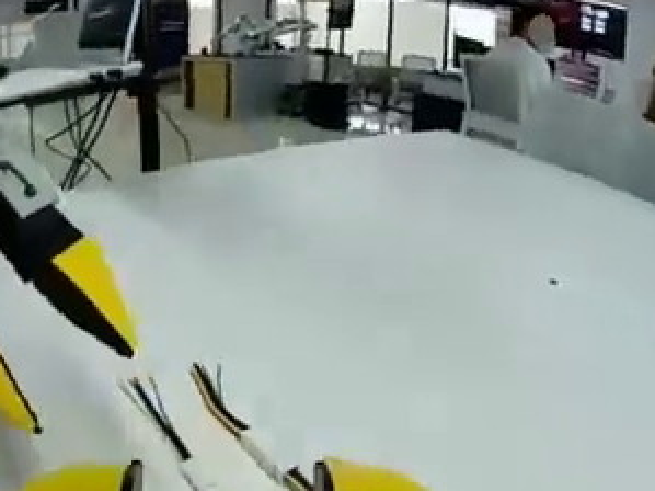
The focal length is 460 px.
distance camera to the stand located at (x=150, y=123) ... 74.5 centimetres.
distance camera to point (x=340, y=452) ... 21.9 centimetres.
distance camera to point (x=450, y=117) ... 413.4 centimetres.
